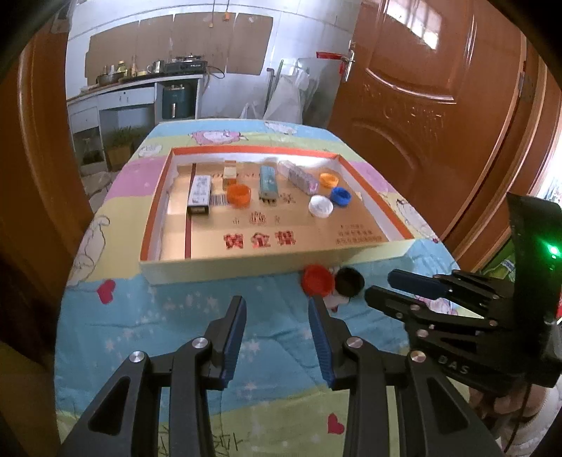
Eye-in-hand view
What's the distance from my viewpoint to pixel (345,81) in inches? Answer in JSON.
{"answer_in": 31.7}
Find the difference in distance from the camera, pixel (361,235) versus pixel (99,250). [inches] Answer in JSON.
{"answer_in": 3.8}
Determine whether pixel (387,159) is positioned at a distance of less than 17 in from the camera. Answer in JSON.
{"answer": false}
